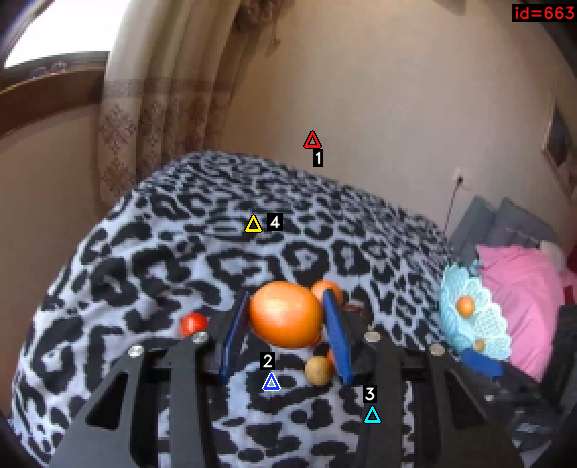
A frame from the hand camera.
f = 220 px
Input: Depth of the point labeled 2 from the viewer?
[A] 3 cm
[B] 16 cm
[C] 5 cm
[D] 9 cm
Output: [B] 16 cm
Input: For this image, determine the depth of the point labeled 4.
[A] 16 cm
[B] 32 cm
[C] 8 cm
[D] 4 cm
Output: [B] 32 cm
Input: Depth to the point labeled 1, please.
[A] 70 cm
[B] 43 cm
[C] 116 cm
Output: [C] 116 cm
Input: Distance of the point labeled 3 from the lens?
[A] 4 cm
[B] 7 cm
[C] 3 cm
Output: [A] 4 cm
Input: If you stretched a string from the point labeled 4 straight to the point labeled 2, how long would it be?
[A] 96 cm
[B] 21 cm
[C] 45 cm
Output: [B] 21 cm
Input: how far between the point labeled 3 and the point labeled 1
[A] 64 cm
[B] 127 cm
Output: [B] 127 cm
